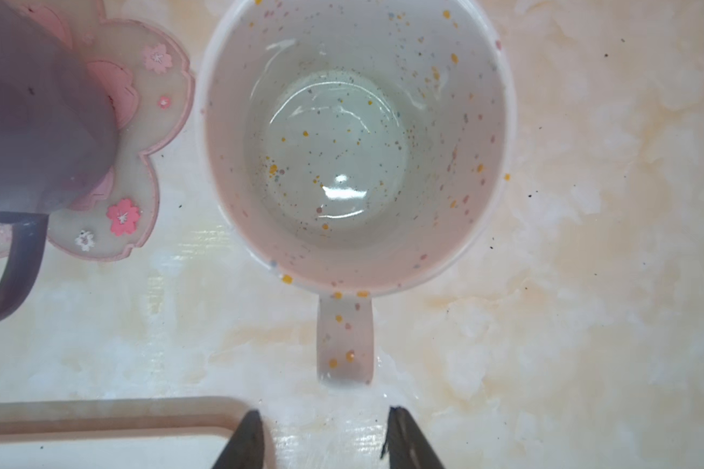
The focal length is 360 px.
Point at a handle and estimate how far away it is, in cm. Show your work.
Location: (343, 315)
Opposite edges: (316, 340), (373, 340)
Span in the image = 373 - 316 = 57 px
Physical span ≈ 1.8 cm
Distance from the camera = focal length · physical span / span in the image = 360 · 1.8 / 57 = 11.4 cm
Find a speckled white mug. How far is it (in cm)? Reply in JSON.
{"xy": [357, 100], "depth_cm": 19.6}
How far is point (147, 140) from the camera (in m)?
0.192
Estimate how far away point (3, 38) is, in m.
0.111
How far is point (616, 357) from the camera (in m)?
0.219
